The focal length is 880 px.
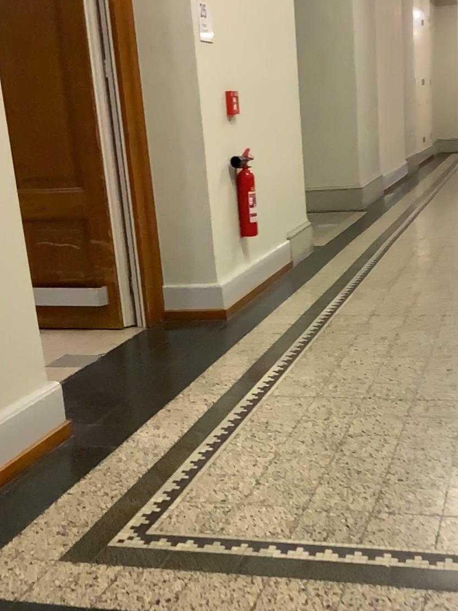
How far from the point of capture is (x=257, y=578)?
2214 mm

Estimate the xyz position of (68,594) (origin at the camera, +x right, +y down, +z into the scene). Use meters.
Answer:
(-0.41, 0.73, 2.22)

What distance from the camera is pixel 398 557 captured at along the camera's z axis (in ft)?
7.37

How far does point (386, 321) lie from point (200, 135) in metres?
1.44

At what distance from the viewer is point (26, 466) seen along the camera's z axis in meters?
3.09

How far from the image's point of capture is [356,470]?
282 centimetres

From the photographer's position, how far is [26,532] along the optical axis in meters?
2.59

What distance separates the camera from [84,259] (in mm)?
4996

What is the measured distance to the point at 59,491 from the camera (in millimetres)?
2861

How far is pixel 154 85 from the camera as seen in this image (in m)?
4.84

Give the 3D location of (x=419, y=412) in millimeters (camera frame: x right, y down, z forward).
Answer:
(726, 408, 3294)

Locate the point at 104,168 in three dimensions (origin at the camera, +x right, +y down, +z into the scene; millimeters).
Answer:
(-659, -730, 4789)

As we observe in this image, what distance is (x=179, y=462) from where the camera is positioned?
3019mm

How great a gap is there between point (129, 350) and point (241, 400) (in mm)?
1119
